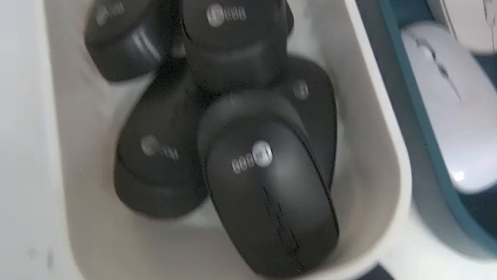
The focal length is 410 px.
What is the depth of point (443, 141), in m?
0.25
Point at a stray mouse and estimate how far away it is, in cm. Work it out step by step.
Position in the image: (468, 116)
Edges: (433, 22), (493, 185)
Size in pixels = √((493 - 433)² + (185 - 22)²) = 174 px
Actual size ≈ 10.8 cm
Depth = focal length · actual size / size in pixels = 410 · 10.8 / 174 = 25.4 cm
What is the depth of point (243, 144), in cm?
20.2
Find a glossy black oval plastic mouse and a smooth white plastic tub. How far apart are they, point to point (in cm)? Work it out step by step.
Glossy black oval plastic mouse: at (263, 174), depth ≈ 20.3 cm
Smooth white plastic tub: at (169, 272), depth ≈ 23.6 cm
Offset in the image plane ≈ 7.8 cm
Depth offset = 23.6 - 20.3 = 3.3 cm
Distance = √(offset in the image plane² + depth offset²) = √(7.8² + 3.3²) = 8.5 cm
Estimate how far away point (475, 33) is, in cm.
27.7
